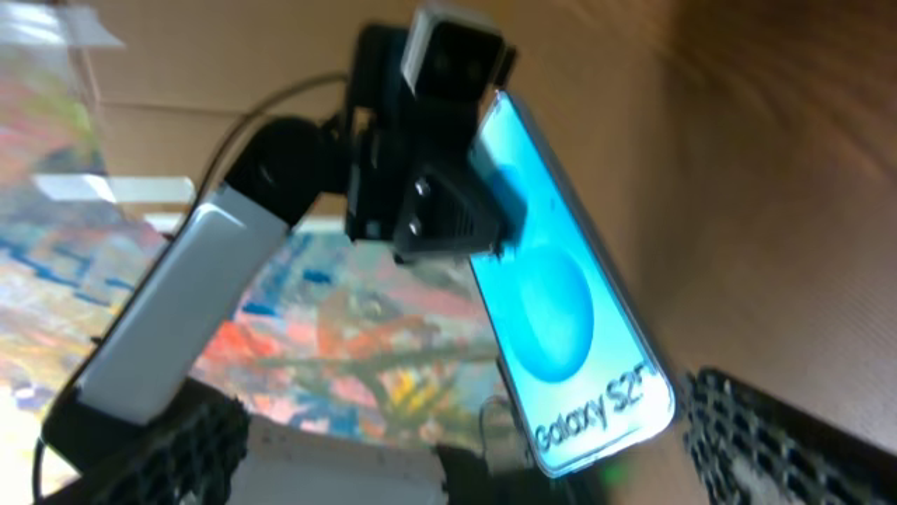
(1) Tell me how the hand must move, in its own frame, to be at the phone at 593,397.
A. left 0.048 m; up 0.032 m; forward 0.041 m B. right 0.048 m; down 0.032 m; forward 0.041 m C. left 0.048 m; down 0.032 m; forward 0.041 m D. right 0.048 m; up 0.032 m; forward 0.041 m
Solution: B
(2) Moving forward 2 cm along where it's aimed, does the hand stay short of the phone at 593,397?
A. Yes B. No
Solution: A
